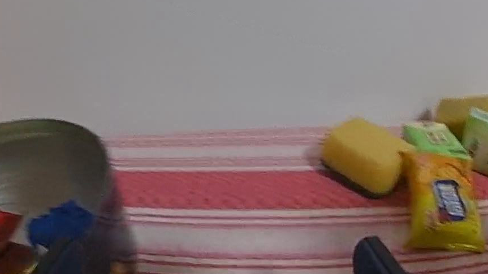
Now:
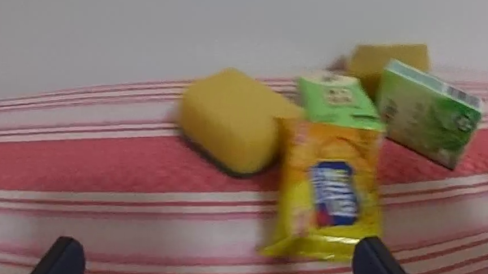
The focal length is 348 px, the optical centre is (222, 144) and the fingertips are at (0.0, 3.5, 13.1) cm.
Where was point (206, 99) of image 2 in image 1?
[344, 138]
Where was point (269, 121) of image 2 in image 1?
[395, 154]
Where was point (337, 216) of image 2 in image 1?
[454, 215]
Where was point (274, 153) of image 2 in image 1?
[399, 179]
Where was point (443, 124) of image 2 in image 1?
out of view
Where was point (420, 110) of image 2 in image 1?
out of view
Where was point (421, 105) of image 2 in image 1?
out of view
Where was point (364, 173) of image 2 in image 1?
[466, 187]
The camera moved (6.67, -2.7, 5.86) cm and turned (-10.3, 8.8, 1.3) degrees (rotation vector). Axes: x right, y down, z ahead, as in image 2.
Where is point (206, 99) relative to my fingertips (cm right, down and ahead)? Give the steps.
Match in image 1: (344, 138)
Lens distortion: too large to triangulate
Depth by eye ~ 21.3 cm
Right of the camera = (x - centre x) * depth / focal length = (206 - 222) * 21.3 / 348 = -1.0 cm
Down from the camera = (y - centre y) * depth / focal length = (99 - 144) * 21.3 / 348 = -2.8 cm
Offset = (right, down, depth) - fingertips = (-1.0, -2.8, 21.3) - (0.0, 3.5, 13.1) = (-1.0, -6.3, 8.2) cm
Between the fingers? no
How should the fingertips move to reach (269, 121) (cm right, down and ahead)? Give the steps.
Match in image 1: (395, 154)
Lens distortion: too large to triangulate
Depth by eye ~ 20.0 cm
Right of the camera = (x - centre x) * depth / focal length = (269 - 222) * 20.0 / 348 = 2.7 cm
Down from the camera = (y - centre y) * depth / focal length = (121 - 144) * 20.0 / 348 = -1.3 cm
Offset = (right, down, depth) - fingertips = (2.7, -1.3, 20.0) - (0.0, 3.5, 13.1) = (2.7, -4.8, 6.9) cm
Between the fingers? no
